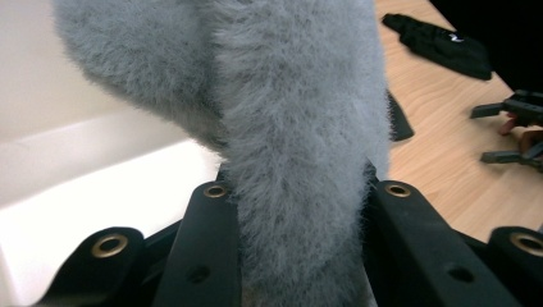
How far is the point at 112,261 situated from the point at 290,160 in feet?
0.15

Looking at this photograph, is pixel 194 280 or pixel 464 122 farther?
pixel 464 122

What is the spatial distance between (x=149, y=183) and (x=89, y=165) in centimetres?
5.5

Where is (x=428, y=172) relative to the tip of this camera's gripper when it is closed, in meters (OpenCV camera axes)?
(0.205, 0.023, 0.268)

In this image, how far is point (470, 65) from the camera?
507 millimetres

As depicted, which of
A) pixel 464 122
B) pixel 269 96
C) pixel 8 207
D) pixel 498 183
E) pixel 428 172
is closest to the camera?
pixel 269 96

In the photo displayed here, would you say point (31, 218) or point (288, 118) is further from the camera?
point (31, 218)

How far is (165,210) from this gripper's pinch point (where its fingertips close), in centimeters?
18.8

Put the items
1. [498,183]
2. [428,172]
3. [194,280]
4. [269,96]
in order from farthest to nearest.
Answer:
[498,183], [428,172], [269,96], [194,280]

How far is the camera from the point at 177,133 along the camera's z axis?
0.29m

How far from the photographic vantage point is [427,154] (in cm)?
39.3

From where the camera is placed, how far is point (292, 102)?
74 mm

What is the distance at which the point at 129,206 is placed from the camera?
250mm

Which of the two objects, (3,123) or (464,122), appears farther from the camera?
(464,122)

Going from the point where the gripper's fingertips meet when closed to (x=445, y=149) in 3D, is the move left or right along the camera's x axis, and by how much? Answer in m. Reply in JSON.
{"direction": "right", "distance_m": 0.247}

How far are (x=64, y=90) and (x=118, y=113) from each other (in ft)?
0.17

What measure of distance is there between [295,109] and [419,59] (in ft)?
1.69

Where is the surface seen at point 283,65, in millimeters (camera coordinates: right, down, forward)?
(3, -23, 73)

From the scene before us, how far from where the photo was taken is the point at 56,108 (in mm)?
242

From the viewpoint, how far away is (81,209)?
0.24m

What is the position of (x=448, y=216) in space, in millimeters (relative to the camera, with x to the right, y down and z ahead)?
(228, 81, 355)

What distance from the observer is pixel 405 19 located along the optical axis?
20.27 inches

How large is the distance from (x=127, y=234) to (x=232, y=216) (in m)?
0.02

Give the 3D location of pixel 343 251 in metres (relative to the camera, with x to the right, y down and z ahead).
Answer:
(0.019, 0.026, 0.075)

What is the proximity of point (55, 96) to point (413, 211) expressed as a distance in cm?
27.9

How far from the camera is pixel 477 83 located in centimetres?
51.5

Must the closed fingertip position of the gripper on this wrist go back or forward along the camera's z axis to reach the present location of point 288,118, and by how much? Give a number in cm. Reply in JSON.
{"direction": "back", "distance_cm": 3.8}
